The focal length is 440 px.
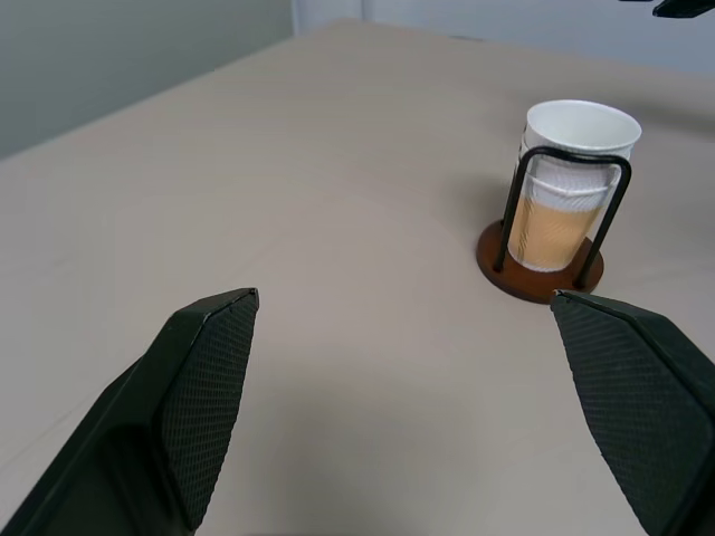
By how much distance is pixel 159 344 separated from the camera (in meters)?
0.069

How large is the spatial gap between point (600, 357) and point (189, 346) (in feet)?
0.243

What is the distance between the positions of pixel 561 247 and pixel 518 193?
0.179 feet

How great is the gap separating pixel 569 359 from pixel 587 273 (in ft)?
0.857

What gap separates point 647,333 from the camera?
72mm

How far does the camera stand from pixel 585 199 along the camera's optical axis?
289 mm

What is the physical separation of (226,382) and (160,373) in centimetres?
2.0

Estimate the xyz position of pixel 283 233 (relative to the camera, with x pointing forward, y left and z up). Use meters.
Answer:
(0.412, 0.070, 0.034)

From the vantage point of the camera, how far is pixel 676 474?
0.063 m

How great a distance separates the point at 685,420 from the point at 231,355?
2.96 inches

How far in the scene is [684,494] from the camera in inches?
2.42

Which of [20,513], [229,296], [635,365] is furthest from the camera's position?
[229,296]

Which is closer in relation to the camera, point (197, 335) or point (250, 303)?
point (197, 335)

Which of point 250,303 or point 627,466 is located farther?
point 250,303

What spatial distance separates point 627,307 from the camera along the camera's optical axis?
82mm

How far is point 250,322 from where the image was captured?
10.0 cm

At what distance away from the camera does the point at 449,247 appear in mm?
384

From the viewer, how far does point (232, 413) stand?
8.6cm

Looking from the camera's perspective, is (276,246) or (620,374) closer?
(620,374)

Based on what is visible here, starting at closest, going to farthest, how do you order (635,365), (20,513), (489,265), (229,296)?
(20,513) < (635,365) < (229,296) < (489,265)

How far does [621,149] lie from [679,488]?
0.262 meters

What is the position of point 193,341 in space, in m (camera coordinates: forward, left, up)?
(0.069, 0.026, -0.011)

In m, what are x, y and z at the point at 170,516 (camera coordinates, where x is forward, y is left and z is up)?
(0.065, 0.028, -0.037)
